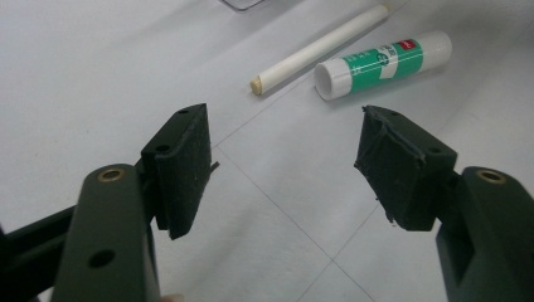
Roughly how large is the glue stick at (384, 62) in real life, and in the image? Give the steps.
Real size ≈ 9.8 cm
Edges: (316, 84), (450, 42)
Apparent size = √((450 - 316)² + (84 - 42)²) = 140 px
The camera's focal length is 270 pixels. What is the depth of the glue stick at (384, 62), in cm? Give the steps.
Depth = focal length · real size / apparent size = 270 · 9.8 / 140 = 18.9 cm
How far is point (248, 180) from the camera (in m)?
0.158
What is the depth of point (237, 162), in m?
0.163
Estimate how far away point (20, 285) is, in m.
0.062
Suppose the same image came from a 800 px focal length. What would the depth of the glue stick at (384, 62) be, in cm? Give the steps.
Depth = focal length · real size / apparent size = 800 · 9.8 / 140 = 56.0 cm
